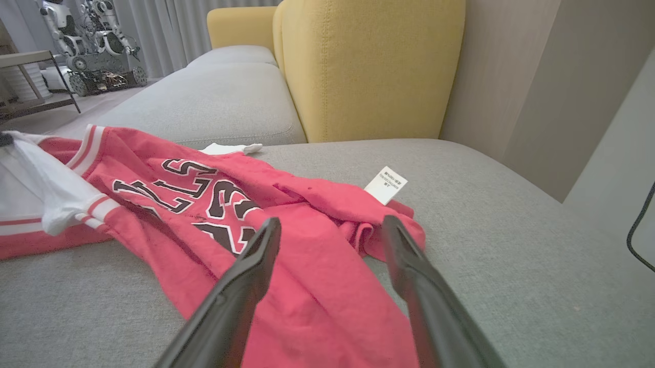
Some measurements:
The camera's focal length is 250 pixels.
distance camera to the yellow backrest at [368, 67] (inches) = 18.6
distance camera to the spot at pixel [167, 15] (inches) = 110.0
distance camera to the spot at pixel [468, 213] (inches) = 10.4
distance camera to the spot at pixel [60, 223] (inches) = 7.6
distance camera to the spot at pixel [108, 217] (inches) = 7.6
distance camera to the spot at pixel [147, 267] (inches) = 7.8
